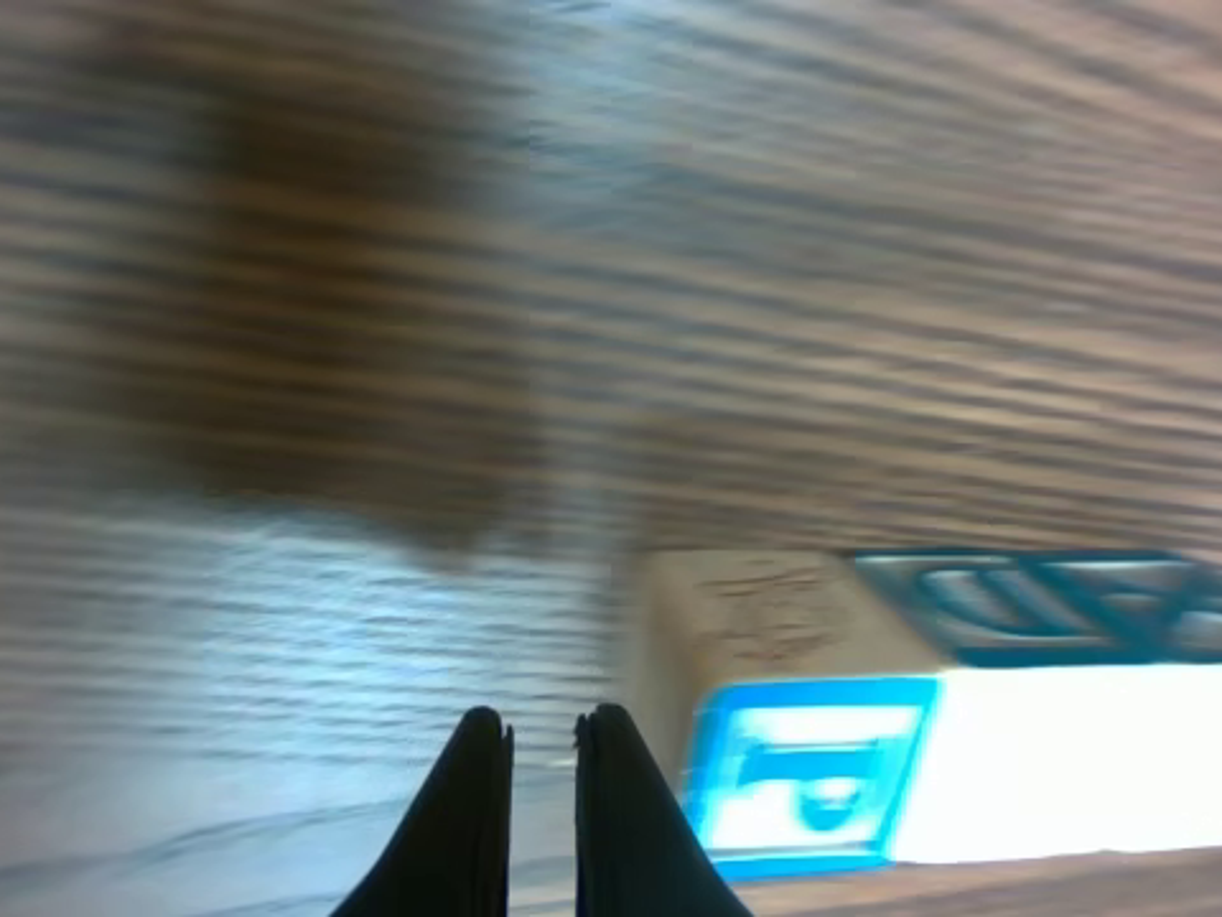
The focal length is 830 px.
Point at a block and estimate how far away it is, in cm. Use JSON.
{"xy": [927, 704], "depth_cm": 9.5}
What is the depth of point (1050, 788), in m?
0.104
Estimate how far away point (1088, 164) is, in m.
0.105
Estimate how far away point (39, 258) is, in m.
0.090
